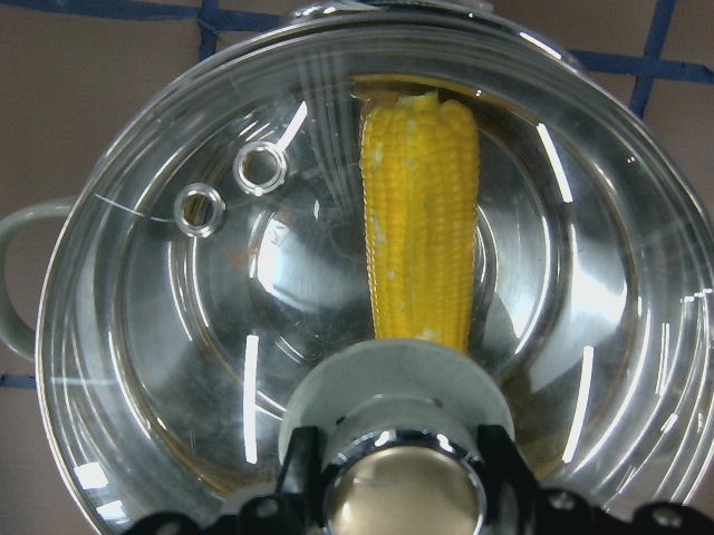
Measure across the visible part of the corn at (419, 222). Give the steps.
Physical size ≈ 4.7 cm
Edges: (365, 222), (474, 222)
Size in pixels = 474 - 365 = 109 px
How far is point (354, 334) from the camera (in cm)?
29.2
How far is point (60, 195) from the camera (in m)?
0.310
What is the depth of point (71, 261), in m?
0.182
